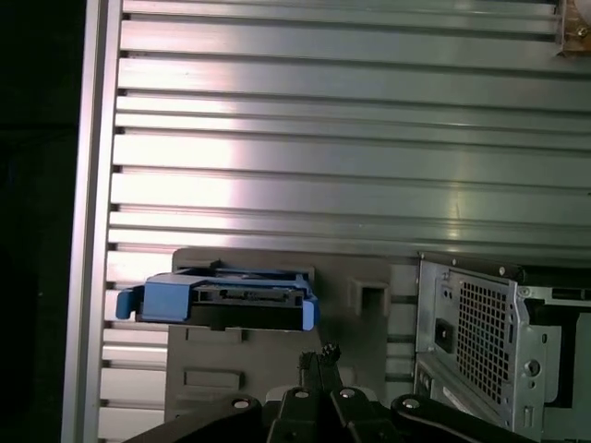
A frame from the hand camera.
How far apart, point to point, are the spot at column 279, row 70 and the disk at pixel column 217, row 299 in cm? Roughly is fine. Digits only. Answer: 26
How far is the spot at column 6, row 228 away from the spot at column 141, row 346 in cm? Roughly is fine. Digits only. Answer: 112
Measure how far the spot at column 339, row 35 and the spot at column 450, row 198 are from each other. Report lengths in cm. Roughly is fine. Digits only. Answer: 20
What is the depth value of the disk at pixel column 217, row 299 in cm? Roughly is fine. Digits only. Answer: 22
